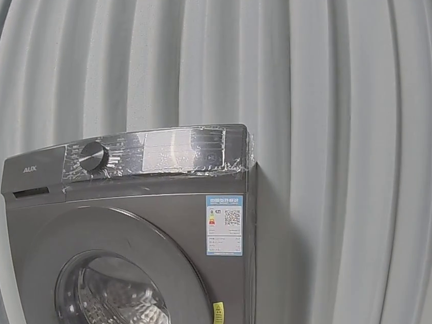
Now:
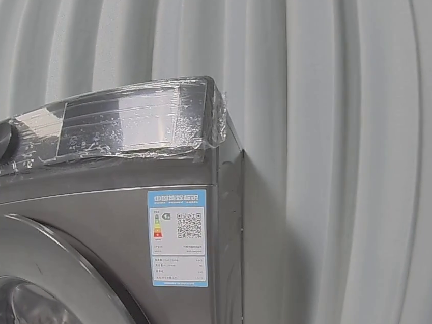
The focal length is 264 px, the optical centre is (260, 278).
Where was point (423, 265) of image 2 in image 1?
[403, 254]
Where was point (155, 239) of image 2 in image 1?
[210, 225]
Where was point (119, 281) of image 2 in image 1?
[182, 253]
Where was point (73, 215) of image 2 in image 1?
[151, 209]
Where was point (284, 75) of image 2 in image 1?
[288, 100]
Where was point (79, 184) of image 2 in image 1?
[157, 189]
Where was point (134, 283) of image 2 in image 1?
[194, 254]
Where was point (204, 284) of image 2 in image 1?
[240, 255]
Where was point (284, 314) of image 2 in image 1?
[288, 294]
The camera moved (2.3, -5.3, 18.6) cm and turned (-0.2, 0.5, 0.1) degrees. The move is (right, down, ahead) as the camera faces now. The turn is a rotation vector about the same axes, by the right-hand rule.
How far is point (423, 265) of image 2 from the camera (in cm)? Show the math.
Match in image 1: (403, 254)
Lens distortion: too large to triangulate
Estimated depth ≈ 76.3 cm
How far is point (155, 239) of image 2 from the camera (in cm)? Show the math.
Match in image 1: (210, 225)
Lens distortion: too large to triangulate
Estimated depth ≈ 28.9 cm
